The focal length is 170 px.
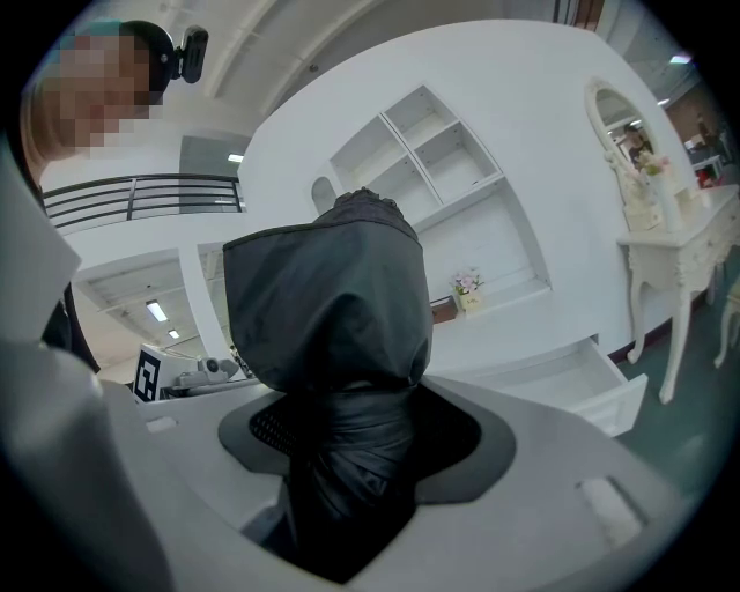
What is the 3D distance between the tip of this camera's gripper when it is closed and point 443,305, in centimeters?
82.9

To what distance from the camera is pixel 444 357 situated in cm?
54.5

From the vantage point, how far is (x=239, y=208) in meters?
2.097

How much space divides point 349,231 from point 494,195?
1024 millimetres

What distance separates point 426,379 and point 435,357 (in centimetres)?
55.2

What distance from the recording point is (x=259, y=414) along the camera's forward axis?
0.198 feet

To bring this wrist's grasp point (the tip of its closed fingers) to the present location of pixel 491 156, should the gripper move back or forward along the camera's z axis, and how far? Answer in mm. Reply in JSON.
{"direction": "forward", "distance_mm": 402}

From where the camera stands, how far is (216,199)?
1895 millimetres

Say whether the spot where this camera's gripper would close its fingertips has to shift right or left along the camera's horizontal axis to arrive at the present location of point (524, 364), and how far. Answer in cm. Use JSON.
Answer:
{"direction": "right", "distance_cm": 48.5}

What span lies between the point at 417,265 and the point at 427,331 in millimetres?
36

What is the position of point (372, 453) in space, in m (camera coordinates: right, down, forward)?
(0.002, 0.082, 0.070)

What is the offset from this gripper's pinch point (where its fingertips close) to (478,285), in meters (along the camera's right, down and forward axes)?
(0.530, -0.088, 0.647)

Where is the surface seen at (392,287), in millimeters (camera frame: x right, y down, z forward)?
(11, -2, 79)

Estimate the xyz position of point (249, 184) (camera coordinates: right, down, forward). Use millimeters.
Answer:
(-1601, -1449, 1848)

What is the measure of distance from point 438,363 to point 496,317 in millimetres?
330

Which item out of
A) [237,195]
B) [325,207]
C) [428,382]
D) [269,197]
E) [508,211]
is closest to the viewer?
[428,382]

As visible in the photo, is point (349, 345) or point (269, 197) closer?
point (349, 345)

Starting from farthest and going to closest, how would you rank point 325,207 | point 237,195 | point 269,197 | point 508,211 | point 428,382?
point 237,195, point 269,197, point 325,207, point 508,211, point 428,382

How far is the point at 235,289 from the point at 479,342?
0.652 metres

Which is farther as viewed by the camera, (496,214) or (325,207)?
(325,207)

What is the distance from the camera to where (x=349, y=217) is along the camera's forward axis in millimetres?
77

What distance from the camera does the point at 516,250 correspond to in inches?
28.38

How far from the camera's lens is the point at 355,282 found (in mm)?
71

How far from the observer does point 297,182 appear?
1.361 meters

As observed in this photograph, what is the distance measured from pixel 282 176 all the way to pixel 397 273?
1993 mm

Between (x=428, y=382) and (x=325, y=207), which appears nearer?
(x=428, y=382)

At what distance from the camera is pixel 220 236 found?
5.329 ft
